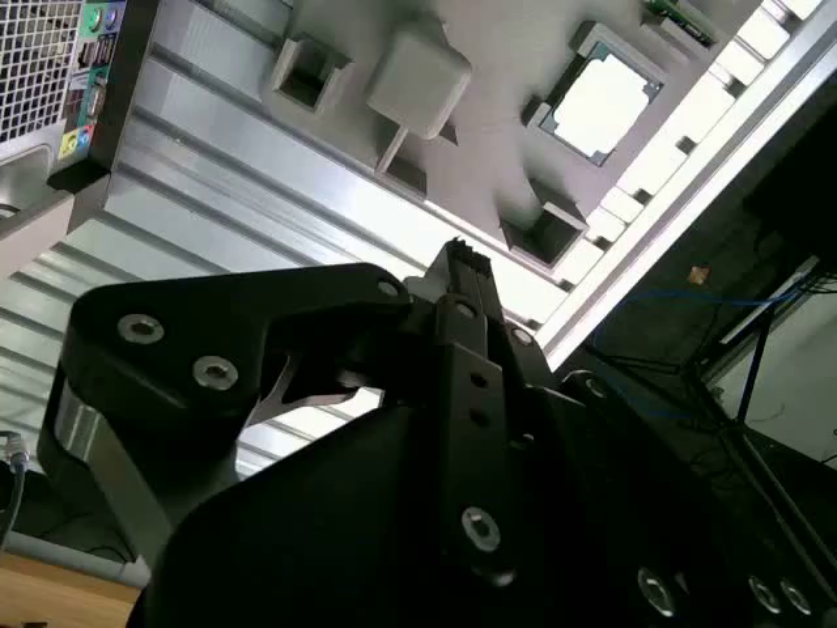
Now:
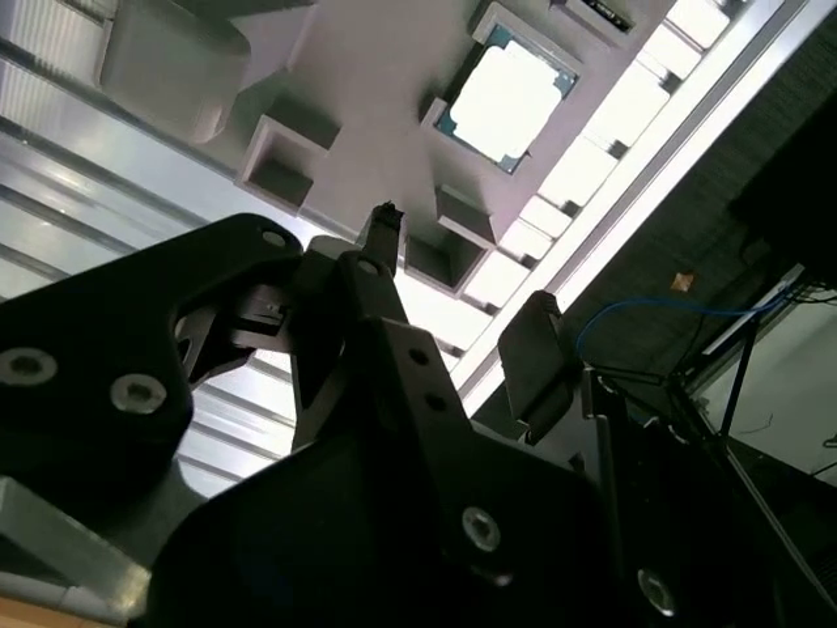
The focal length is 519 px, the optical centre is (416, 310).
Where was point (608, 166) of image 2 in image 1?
[678, 160]
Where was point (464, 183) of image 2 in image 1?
[559, 176]
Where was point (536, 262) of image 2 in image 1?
[610, 244]
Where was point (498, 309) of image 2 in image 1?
[574, 286]
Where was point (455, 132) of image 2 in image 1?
[556, 131]
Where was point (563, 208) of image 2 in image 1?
[635, 196]
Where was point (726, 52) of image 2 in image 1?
[785, 63]
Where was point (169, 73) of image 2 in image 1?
[422, 88]
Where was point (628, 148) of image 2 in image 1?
[696, 144]
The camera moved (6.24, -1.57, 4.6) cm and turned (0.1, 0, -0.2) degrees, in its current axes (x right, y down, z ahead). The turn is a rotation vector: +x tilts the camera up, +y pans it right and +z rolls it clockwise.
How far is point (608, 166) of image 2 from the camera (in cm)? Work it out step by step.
Match in image 1: (678, 160)
Lens distortion: small
Without the rotation = (678, 160) rotated by (-0.1, 0, 0.2) degrees = (678, 162)
Parallax in x = 678 - 608 = 70 px
Pixels from centre = 678 - 416 = 262 px
Depth = (focal length * move right - pixels from centre * move ahead) / parallax = (519 * 6.24 - 262 * 4.6) / 70 = (3238.56 - 1205.2) / 70 = 2033.36 / 70 = 29.0 cm
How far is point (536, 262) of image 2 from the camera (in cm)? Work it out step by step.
Match in image 1: (610, 244)
Lens distortion: small
Without the rotation = (610, 244) rotated by (-0.1, 0, 0.2) degrees = (610, 246)
Parallax in x = 610 - 536 = 74 px
Pixels from centre = 610 - 416 = 194 px
Depth = (focal length * move right - pixels from centre * move ahead) / parallax = (519 * 6.24 - 194 * 4.6) / 74 = (3238.56 - 892.4) / 74 = 2346.16 / 74 = 31.7 cm
